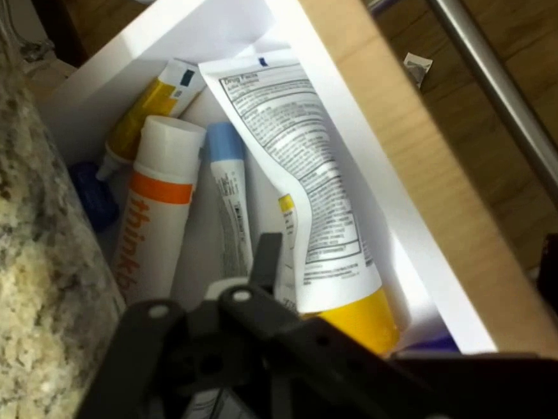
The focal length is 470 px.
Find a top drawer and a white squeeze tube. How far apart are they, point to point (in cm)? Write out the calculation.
Top drawer: pixel (202, 22), depth ≈ 22.2 cm
White squeeze tube: pixel (165, 167), depth ≈ 24.3 cm
Gap across the image ≈ 7.2 cm
Depth gap = 24.3 - 22.2 = 2.1 cm
Total distance = √(gap across the image² + depth gap²) = √(7.2² + 2.1²) = 7.5 cm
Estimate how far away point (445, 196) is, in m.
0.150
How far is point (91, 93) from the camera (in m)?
0.233
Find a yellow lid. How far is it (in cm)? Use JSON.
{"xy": [364, 320], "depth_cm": 20.6}
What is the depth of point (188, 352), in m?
0.109
